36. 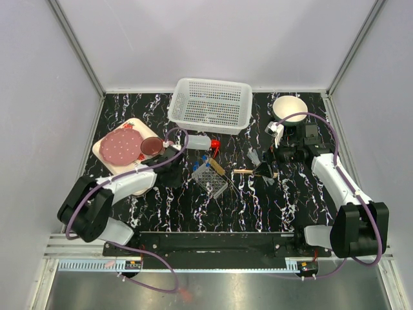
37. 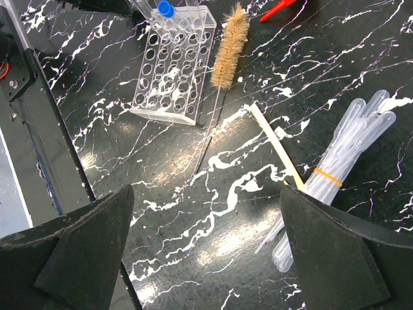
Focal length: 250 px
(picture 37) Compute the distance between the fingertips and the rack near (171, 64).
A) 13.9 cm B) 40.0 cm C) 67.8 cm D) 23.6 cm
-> D)
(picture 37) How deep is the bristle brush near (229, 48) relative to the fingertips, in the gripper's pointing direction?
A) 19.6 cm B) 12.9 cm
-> A)
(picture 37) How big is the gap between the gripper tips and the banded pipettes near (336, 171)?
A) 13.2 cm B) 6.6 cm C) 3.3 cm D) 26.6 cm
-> A)
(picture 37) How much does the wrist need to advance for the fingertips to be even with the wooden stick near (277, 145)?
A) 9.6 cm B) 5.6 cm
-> A)
